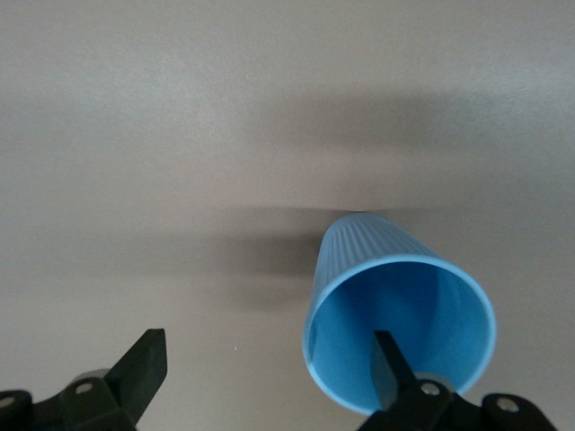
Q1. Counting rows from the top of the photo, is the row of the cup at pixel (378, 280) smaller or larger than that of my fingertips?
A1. smaller

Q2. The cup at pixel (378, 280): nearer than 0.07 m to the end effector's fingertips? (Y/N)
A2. N

